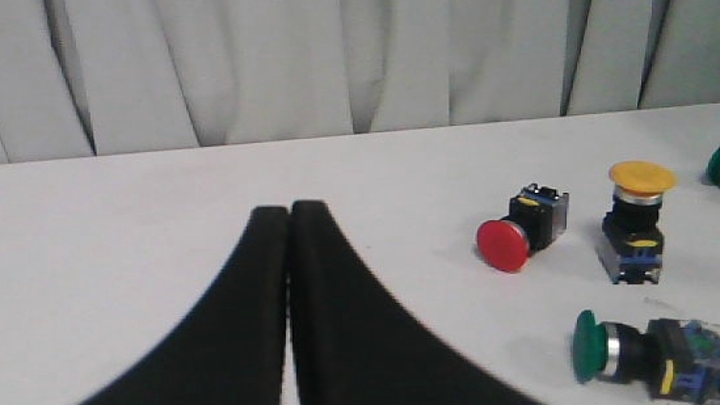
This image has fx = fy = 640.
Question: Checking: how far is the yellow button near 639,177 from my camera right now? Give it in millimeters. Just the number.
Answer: 442

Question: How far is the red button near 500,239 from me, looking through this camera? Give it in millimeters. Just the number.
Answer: 469

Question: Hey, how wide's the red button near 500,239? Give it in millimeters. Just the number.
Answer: 37

